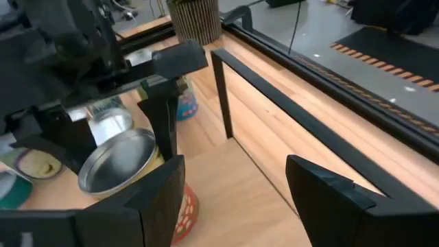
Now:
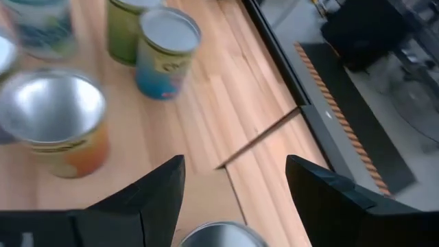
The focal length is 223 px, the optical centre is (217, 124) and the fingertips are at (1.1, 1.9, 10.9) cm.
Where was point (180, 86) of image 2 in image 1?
[196, 103]
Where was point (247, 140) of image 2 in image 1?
[262, 120]
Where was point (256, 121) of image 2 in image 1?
[265, 105]
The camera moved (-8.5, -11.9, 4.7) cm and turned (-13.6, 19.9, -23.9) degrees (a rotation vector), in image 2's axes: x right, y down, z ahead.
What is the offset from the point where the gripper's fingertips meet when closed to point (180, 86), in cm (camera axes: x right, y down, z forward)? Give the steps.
In image 1: (196, 103)
Lens distortion: small
With the camera's turn undone = (196, 103) rotated by (13.6, -19.9, 23.9) degrees = (135, 18)
Shift in y = 18 − 86 = -68 px
Pixels from centre = 18 − 124 = -106 px
Depth = (focal length × move down − pixels from centre × move ahead) ÷ shift = (223 × (-11.9) − (-106) × 4.7) ÷ (-68) = (-2653.7 − (-498.2)) ÷ (-68) = -2155.5 ÷ (-68) = 31.7 cm
Right of the camera = (x − centre x) × depth ÷ focal length = (180 − 217) × 31.7 ÷ 223 = -5.3 cm
Down from the camera = (y − centre y) × depth ÷ focal length = (86 − 124) × 31.7 ÷ 223 = -5.4 cm
From the fingertips = (right, down, depth) − fingertips = (-5.3, -5.4, 31.7) − (1.1, 1.9, 10.9) = (-6.4, -7.3, 20.8) cm
Would closing now pinch that exact spot? no
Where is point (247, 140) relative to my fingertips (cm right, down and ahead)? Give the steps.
In image 1: (262, 120)
Lens distortion: small
With the camera's turn undone = (262, 120) rotated by (13.6, -19.9, 23.9) degrees = (195, 70)
Shift in y = 70 − 140 = -70 px
Pixels from centre = 70 − 124 = -54 px
Depth = (focal length × move down − pixels from centre × move ahead) ÷ shift = (223 × (-11.9) − (-54) × 4.7) ÷ (-70) = (-2653.7 − (-253.8)) ÷ (-70) = -2399.9 ÷ (-70) = 34.3 cm
Right of the camera = (x − centre x) × depth ÷ focal length = (247 − 217) × 34.3 ÷ 223 = 4.6 cm
Down from the camera = (y − centre y) × depth ÷ focal length = (140 − 124) × 34.3 ÷ 223 = 2.5 cm
From the fingertips = (right, down, depth) − fingertips = (4.6, 2.5, 34.3) − (1.1, 1.9, 10.9) = (3.5, 0.6, 23.4) cm
Would closing now pinch that exact spot? no
